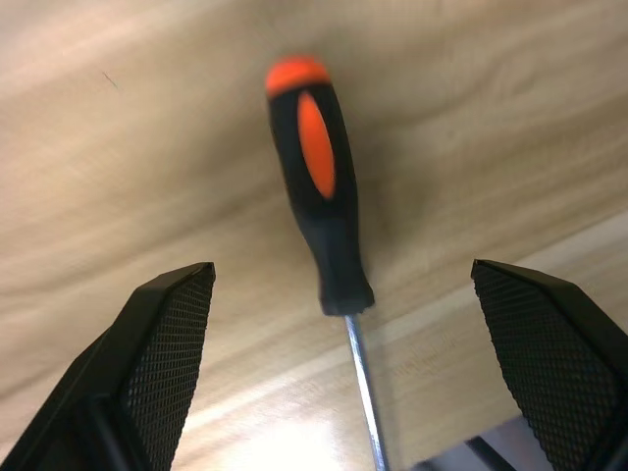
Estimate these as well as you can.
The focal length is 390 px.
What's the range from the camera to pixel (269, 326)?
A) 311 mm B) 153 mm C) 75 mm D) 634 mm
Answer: B)
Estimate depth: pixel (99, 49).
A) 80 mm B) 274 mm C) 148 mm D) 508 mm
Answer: C)
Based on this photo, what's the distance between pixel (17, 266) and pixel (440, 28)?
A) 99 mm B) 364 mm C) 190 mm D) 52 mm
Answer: C)
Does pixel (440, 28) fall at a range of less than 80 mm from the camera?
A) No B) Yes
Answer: A)
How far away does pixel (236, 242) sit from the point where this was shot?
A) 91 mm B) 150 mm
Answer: B)
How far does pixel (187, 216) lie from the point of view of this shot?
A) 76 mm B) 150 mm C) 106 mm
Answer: B)
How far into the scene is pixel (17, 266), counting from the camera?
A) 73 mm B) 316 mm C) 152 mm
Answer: C)
